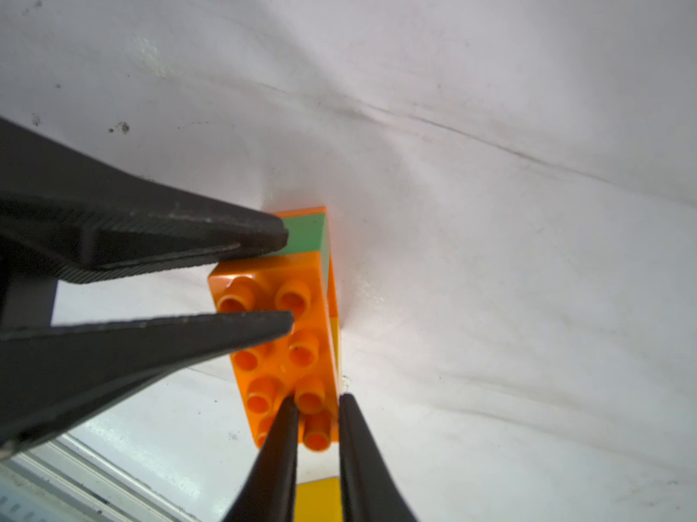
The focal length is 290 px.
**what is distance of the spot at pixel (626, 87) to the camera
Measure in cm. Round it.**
12

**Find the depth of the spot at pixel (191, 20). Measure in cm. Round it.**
10

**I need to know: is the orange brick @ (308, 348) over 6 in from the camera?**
nope

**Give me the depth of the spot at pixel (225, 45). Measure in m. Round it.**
0.10

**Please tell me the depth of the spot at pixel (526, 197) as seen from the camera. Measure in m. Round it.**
0.13

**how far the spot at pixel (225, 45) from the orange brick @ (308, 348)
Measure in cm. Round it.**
11

